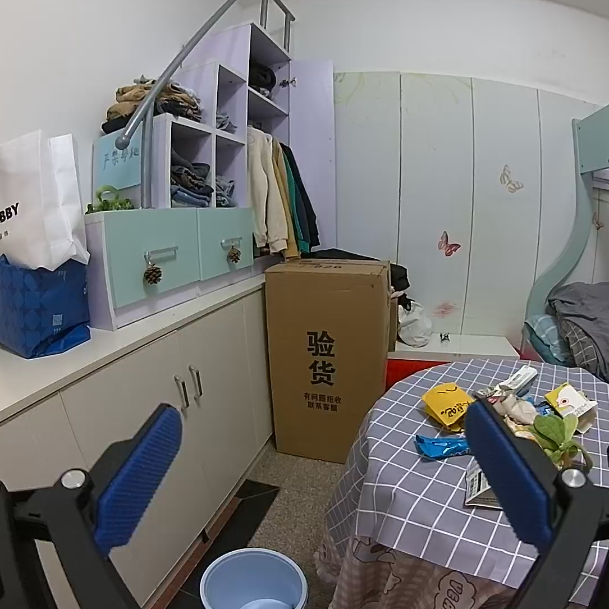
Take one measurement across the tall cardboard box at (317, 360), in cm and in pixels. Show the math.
Real size ≈ 45.4 cm
Edges: (270, 362), (385, 359)
Size in pixels = √((385 − 270)² + (362 − 359)²) = 115 px
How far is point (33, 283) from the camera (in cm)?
54.1
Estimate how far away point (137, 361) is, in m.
0.696
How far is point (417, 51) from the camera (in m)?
1.503
